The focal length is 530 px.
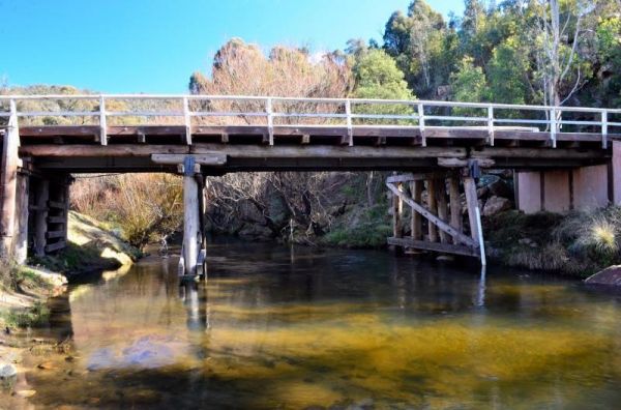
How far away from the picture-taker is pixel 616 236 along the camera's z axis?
13.0 meters

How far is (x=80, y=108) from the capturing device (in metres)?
39.9

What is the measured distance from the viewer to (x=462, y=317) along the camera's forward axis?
9.10 m

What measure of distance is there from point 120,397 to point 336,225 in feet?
74.4

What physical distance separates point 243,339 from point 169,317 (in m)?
2.20

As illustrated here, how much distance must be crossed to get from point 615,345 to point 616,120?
62.8ft

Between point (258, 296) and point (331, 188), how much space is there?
19.0 m

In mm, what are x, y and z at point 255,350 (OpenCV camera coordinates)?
(-757, 1988, 7238)

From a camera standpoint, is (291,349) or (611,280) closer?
(291,349)

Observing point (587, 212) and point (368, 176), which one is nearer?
point (587, 212)

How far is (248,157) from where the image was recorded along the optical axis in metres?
14.3

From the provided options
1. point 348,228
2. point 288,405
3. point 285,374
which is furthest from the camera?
point 348,228

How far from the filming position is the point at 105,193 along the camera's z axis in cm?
2386

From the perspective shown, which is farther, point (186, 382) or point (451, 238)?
point (451, 238)

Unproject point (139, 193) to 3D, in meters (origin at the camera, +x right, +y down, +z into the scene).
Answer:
(-6.94, -0.48, 21.47)

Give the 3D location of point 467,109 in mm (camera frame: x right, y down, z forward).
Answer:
(8602, -5252, 29047)

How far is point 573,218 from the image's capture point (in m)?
15.1

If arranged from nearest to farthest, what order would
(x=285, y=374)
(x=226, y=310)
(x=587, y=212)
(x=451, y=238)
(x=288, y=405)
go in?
(x=288, y=405) → (x=285, y=374) → (x=226, y=310) → (x=587, y=212) → (x=451, y=238)

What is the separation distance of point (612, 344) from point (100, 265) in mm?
14973

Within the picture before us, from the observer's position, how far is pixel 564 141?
15.2 metres

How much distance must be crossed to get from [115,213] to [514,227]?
1579cm

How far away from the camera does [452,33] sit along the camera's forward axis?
44.0 meters

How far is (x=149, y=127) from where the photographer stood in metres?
12.6
